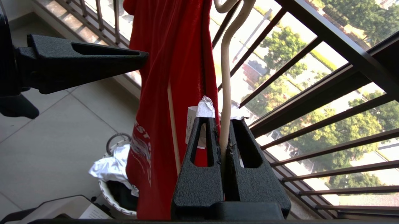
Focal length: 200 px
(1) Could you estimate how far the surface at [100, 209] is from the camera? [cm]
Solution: about 94.8 cm
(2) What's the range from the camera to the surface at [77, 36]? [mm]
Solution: about 1305 mm
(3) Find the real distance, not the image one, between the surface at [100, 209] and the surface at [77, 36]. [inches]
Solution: about 42.4 in
